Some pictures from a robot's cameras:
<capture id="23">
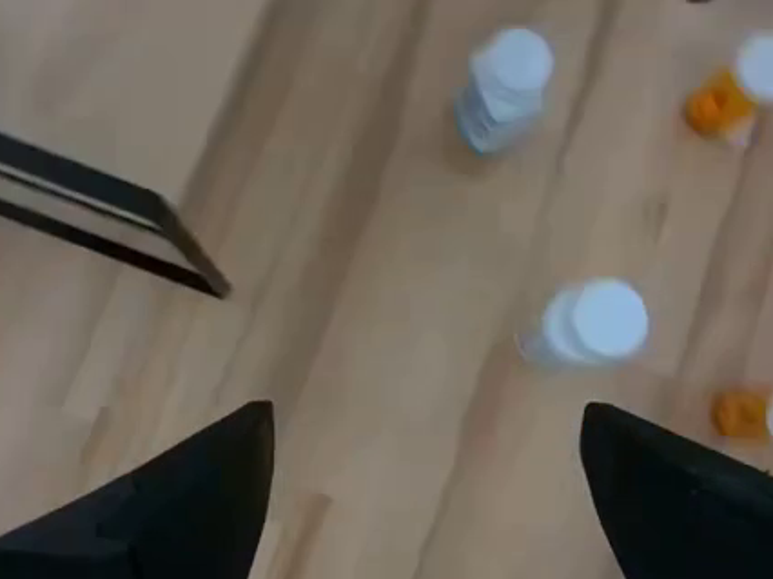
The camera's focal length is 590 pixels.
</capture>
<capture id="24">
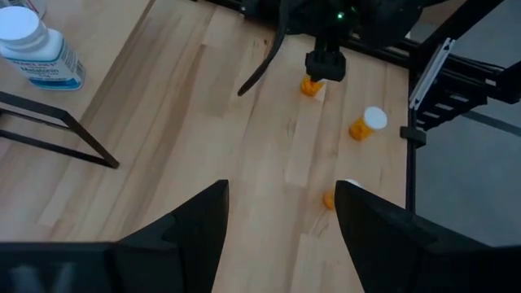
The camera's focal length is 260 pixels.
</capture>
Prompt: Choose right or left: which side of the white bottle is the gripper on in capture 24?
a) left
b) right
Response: b

